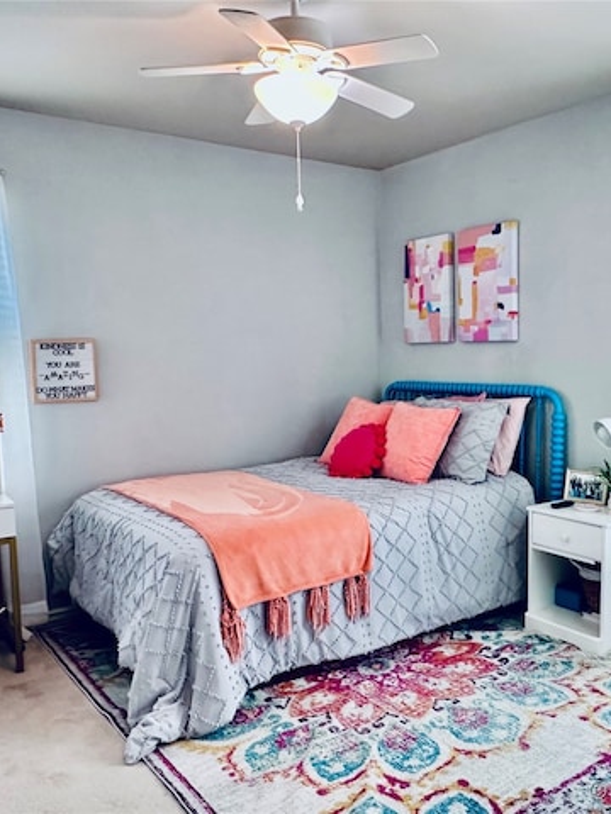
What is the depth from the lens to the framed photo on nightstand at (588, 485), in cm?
344.7
